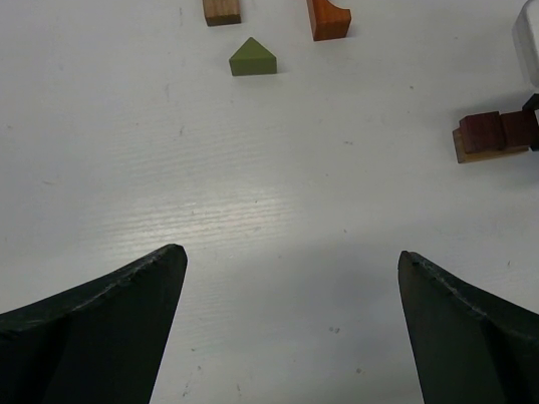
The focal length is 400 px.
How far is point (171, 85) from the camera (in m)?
0.34
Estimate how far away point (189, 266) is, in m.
0.33
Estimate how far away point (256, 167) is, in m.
0.34
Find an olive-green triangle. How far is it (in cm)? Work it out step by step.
Pixel: (252, 59)
Edge pixels: (231, 57), (273, 55)
Span in pixels = sqrt((273 - 231)**2 + (57 - 55)**2) = 42 px
Physical span ~ 3.4 cm
Depth = focal length * physical span / span in pixels = 400 * 3.4 / 42 = 32.4 cm
